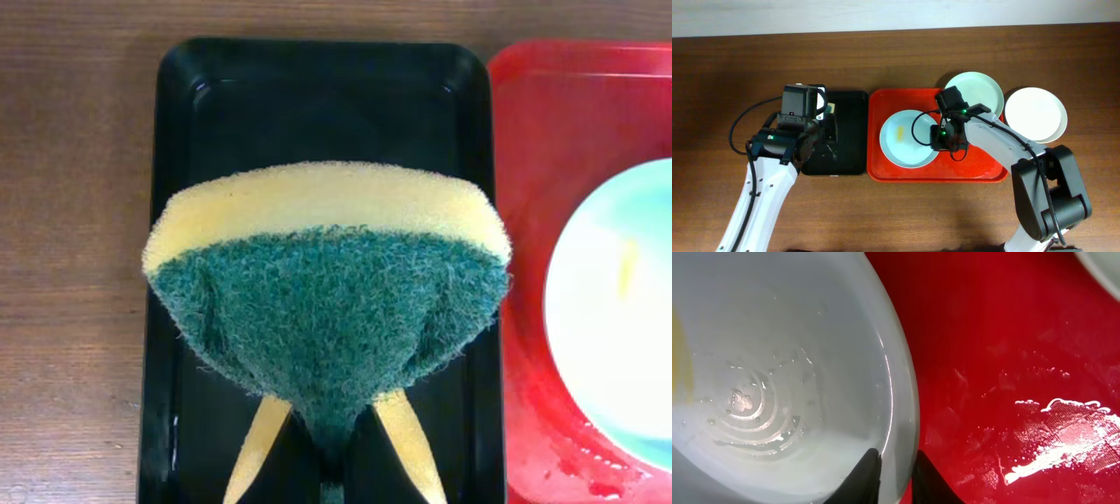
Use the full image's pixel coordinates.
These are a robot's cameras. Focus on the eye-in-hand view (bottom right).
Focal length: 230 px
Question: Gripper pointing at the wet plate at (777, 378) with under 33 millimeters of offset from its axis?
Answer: no

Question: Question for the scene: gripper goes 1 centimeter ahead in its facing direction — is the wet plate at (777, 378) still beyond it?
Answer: yes

